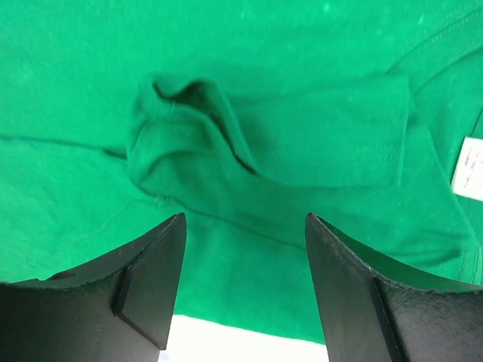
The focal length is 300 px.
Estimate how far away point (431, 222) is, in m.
0.172
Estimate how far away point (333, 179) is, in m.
0.173
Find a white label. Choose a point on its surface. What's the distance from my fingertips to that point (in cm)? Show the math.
Where the fingertips would meet: at (244, 221), depth ≈ 14.9 cm
White label: at (466, 184), depth ≈ 16.6 cm
Forward = object depth - fingertip depth = 16.6 - 14.9 = 1.7 cm
Right of the fingertips ≈ 12.5 cm
Down from the fingertips ≈ -1.9 cm
Total distance = √(forward² + right² + down²) = √(1.7² + 12.5² + (-1.9)²) = 12.8 cm
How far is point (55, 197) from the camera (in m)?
0.200
